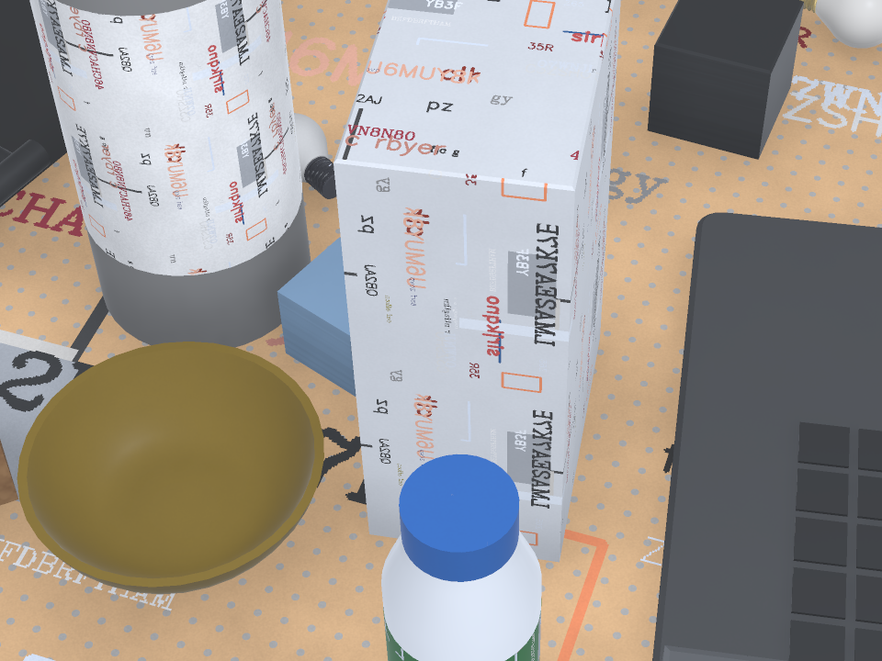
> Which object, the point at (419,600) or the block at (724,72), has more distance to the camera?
block at (724,72)
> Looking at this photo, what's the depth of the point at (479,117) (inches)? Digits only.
18.4
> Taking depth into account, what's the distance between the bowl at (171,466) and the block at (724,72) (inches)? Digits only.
9.8
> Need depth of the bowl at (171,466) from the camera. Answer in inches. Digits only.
23.5
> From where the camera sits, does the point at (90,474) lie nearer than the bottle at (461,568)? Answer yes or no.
no
